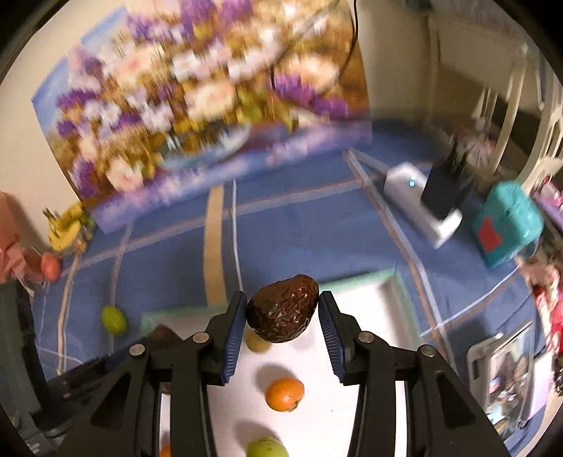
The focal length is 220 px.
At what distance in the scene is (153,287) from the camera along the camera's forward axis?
0.856 feet

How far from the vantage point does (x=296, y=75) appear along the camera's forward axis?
0.779 feet

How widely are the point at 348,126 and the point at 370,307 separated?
27.1cm

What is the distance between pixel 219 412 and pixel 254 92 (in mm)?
396

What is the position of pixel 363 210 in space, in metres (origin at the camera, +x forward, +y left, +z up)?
(0.261, -0.106, 0.039)

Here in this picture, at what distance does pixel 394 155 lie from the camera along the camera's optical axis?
0.307 metres

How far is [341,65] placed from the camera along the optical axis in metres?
0.227

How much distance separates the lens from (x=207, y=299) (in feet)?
0.772

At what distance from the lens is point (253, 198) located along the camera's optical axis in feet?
1.012

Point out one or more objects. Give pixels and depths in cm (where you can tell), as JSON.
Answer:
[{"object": "phone-like screen", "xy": [503, 372]}, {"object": "teal box", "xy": [507, 225]}, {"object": "orange fruit", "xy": [284, 393], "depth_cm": 14.3}, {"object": "black plug", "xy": [432, 207], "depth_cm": 19.7}]

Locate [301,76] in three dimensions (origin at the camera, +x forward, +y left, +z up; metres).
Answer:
(0.238, -0.030, 0.233)

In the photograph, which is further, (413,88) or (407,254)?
(413,88)

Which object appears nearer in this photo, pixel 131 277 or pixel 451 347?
pixel 451 347

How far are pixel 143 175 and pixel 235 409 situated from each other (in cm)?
36.8

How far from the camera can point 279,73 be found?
0.233 meters

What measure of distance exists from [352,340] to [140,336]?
0.280 metres

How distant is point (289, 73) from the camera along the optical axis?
0.235 metres

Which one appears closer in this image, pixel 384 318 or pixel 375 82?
pixel 384 318
